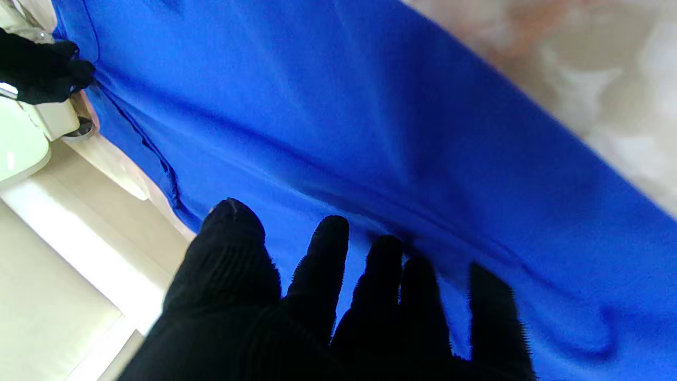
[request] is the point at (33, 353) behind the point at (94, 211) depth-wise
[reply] nope
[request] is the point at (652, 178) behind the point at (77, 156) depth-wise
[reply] nope
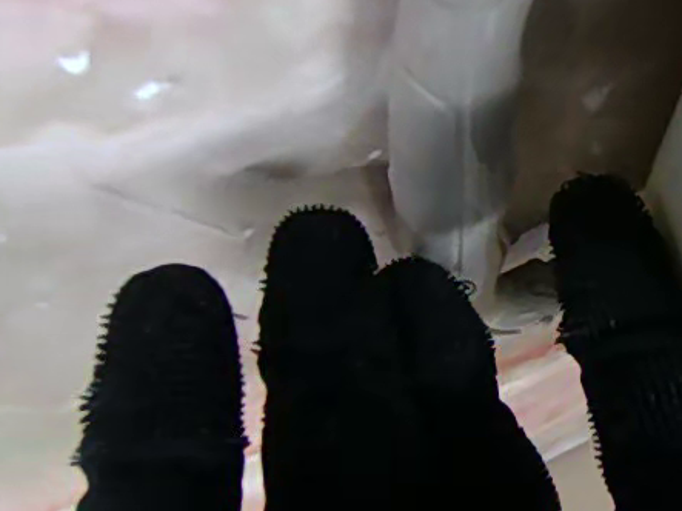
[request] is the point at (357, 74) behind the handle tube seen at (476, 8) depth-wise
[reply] yep
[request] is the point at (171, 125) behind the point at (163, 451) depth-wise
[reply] yep
